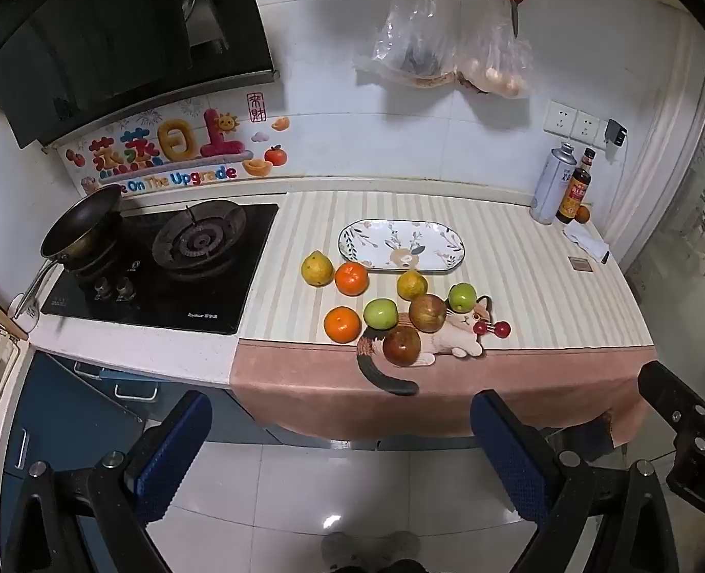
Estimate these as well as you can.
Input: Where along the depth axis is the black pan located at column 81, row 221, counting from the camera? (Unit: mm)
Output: It's roughly 711 millimeters from the lens.
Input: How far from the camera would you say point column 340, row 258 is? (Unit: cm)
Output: 67.9 centimeters from the camera.
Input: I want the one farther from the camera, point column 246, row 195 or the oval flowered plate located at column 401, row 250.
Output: That's point column 246, row 195.
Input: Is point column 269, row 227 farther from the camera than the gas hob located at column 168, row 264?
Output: yes
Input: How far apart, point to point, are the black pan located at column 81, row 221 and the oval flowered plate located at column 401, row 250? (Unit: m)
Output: Around 0.981 meters, point to point.
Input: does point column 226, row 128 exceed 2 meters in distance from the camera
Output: no
